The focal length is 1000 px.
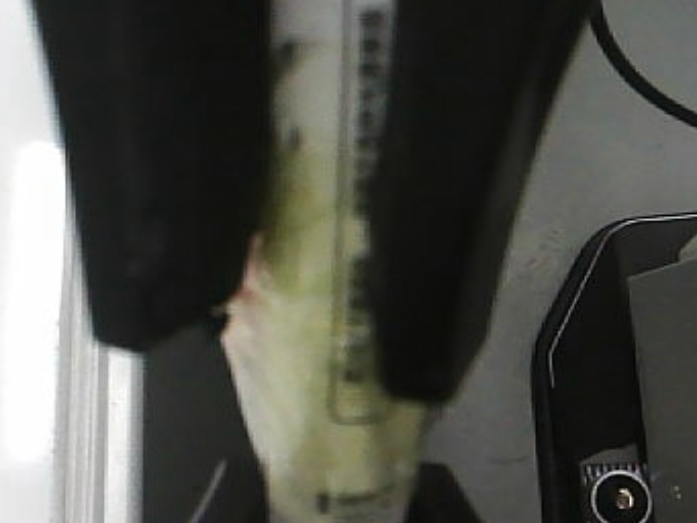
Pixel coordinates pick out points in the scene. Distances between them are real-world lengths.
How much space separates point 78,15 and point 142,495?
0.192 m

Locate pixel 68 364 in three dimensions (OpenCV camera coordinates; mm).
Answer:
(-65, 24, 234)

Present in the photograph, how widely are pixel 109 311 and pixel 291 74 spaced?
0.066ft

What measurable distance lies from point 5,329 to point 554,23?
0.645ft

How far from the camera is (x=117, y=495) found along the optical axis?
22.8 cm

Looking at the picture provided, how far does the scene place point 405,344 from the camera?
0.075m

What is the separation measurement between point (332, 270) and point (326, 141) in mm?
10

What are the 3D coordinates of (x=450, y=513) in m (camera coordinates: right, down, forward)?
(0.010, 0.025, 0.099)

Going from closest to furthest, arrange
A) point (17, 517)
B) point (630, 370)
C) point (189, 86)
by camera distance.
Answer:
1. point (189, 86)
2. point (17, 517)
3. point (630, 370)

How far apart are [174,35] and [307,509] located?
4.7 cm

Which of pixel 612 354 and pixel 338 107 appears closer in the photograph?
pixel 338 107

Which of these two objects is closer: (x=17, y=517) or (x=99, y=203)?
(x=99, y=203)

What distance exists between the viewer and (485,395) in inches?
42.06

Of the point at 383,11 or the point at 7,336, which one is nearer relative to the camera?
the point at 383,11

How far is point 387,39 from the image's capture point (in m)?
0.062

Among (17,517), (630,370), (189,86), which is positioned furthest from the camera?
(630,370)

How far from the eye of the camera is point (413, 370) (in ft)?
0.252

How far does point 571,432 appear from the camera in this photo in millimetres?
929

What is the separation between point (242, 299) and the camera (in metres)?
0.079

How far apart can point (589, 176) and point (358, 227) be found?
1.049 metres

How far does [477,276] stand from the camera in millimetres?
72

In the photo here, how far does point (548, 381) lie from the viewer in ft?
3.168

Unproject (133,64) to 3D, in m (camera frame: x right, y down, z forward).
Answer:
(-0.012, -0.011, 0.057)
